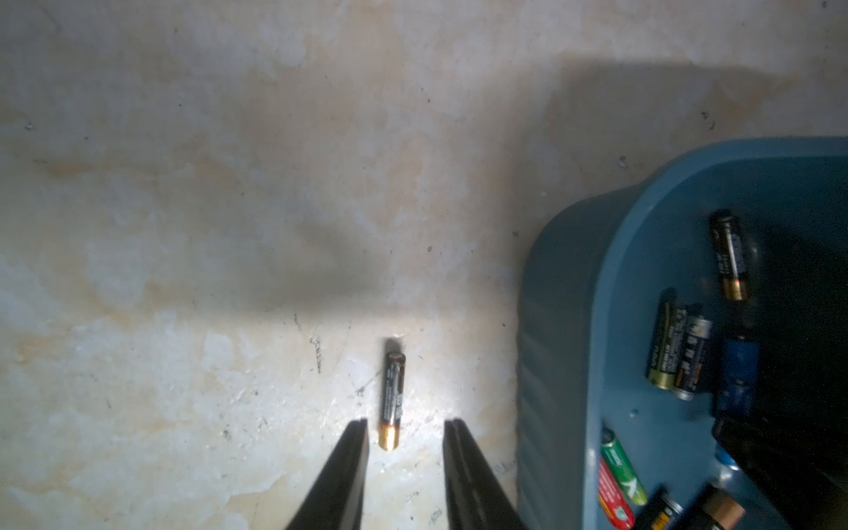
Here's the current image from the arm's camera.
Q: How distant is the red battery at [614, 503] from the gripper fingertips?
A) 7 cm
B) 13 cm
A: B
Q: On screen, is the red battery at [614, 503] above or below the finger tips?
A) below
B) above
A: A
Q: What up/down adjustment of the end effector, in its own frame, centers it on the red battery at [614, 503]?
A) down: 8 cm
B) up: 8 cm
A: A
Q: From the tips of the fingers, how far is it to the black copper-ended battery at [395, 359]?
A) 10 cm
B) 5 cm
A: B
